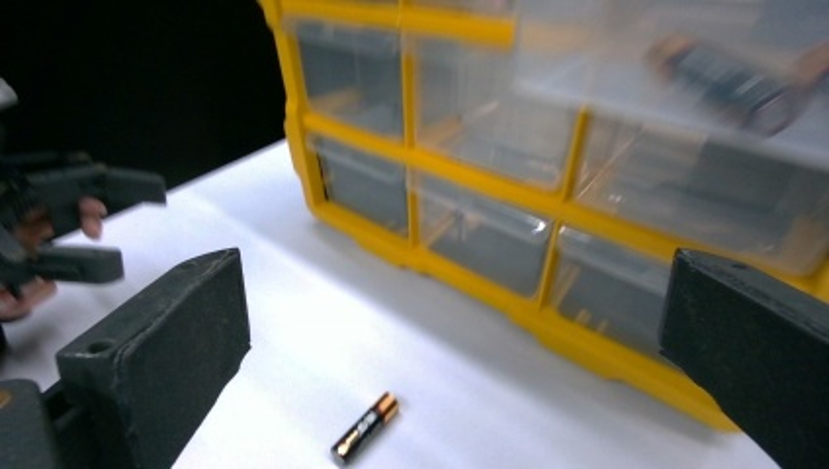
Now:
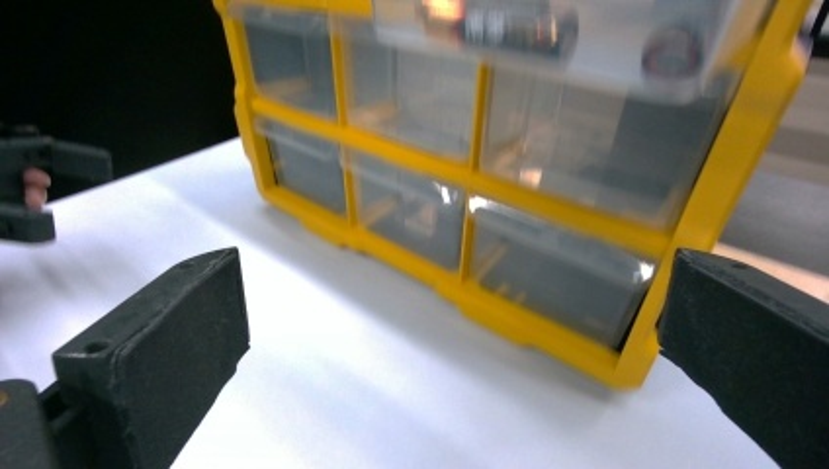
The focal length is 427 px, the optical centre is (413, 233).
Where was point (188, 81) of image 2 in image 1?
[207, 78]
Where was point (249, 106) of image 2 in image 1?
[300, 122]
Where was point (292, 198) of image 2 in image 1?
[344, 215]
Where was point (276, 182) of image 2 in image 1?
[326, 198]
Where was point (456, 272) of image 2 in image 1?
[532, 299]
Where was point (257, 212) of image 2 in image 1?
[306, 228]
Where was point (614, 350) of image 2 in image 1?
hidden
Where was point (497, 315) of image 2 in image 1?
[580, 346]
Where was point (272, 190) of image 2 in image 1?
[322, 206]
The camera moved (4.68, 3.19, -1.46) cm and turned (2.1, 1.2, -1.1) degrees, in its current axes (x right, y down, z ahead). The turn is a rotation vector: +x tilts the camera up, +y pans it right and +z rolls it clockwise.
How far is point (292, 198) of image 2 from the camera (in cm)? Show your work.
Same point in image 1: (344, 215)
Lens distortion: small
Corrected for the turn = (344, 215) rotated by (-2.1, -1.2, 1.1) degrees = (335, 229)
Parallax in x = 335 − 292 = 43 px
Pixels from centre = 335 − 413 = -78 px
Depth = (focal length × move right − pixels from centre × move ahead) / parallax = (427 × 4.68 − (-78) × (-1.46)) / 43 = (1998.36 − 113.88) / 43 = 1884.48 / 43 = 43.8 cm
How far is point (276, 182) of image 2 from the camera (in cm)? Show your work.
Same point in image 1: (326, 198)
Lens distortion: small
Corrected for the turn = (326, 198) rotated by (-2.1, -1.2, 1.1) degrees = (317, 212)
Parallax in x = 317 − 276 = 41 px
Pixels from centre = 317 − 413 = -96 px
Depth = (focal length × move right − pixels from centre × move ahead) / parallax = (427 × 4.68 − (-96) × (-1.46)) / 41 = (1998.36 − 140.16) / 41 = 1858.2 / 41 = 45.3 cm
